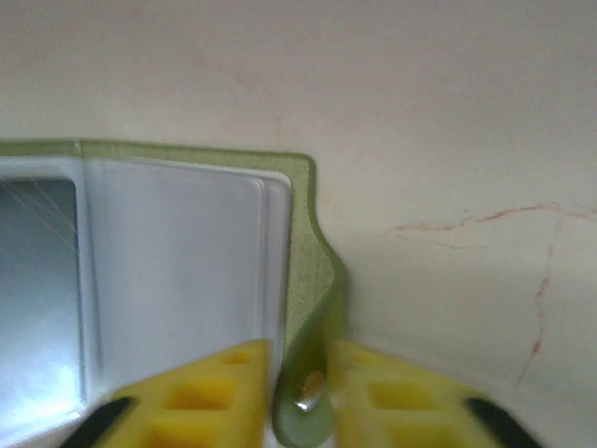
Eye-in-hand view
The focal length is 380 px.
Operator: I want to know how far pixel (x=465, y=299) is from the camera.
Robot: Depth: 0.097 m.
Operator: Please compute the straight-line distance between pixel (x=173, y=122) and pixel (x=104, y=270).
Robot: Close to 0.062 m.
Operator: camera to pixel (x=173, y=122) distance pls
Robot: 0.123 m, roughly.
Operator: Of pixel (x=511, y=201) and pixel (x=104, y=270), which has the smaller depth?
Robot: Pixel (x=511, y=201), it seems.
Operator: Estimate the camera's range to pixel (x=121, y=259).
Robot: I'd say 0.136 m.
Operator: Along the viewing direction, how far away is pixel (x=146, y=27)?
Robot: It's roughly 0.120 m from the lens.
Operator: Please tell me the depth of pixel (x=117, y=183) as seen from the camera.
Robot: Depth: 0.130 m.
